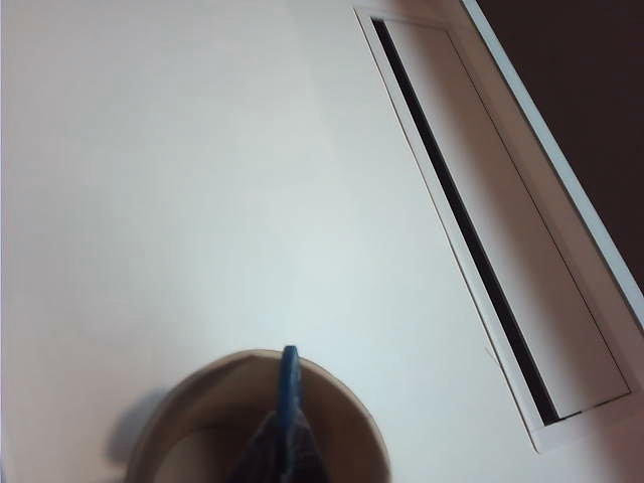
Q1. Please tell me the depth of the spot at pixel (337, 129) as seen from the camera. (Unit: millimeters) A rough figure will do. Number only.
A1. 349

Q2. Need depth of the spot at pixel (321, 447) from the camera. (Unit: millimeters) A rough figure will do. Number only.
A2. 172

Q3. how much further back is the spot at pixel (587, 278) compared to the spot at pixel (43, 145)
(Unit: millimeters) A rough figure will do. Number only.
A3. 123

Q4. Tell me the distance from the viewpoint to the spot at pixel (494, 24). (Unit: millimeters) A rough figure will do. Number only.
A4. 463

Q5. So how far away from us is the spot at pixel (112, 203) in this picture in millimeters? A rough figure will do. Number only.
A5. 252

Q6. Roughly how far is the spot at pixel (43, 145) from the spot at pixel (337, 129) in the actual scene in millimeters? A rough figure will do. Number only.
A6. 193

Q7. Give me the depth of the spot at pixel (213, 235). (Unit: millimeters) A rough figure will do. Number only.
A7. 266

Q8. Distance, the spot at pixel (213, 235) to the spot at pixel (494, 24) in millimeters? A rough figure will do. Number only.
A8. 374

